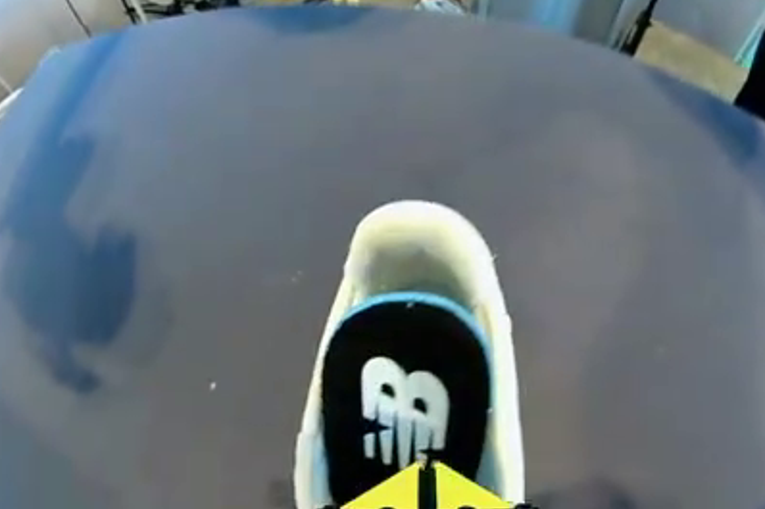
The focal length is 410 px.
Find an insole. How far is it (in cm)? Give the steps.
Location: (404, 369)
Opposite edges: (322, 404), (490, 380)
Size in the image = √((490 − 322)² + (404 − 380)²) = 170 px
True size ≈ 5.3 cm
Distance = focal length × true size ÷ size in the image = 410 × 5.3 ÷ 170 = 12.8 cm
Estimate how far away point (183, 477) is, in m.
0.205
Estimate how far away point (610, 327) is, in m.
0.235
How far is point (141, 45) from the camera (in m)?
0.345
